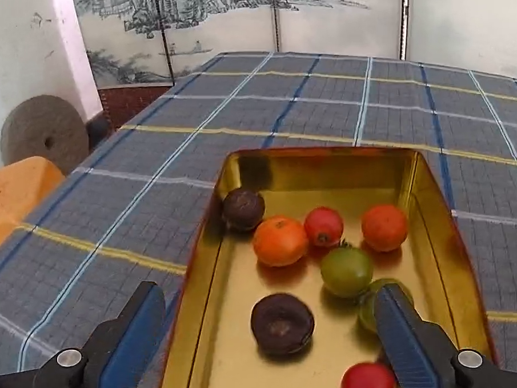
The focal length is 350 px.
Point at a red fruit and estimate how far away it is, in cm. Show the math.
Pixel: (324, 222)
Edges: (323, 207), (323, 247)
Size in the image = 247 - 207 = 40 px
True size ≈ 3.1 cm
Distance = focal length × true size / size in the image = 350 × 3.1 / 40 = 27.1 cm
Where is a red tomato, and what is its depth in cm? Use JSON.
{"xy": [369, 385], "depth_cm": 16.4}
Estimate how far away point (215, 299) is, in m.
0.249
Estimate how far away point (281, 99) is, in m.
0.513
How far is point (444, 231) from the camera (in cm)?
23.7
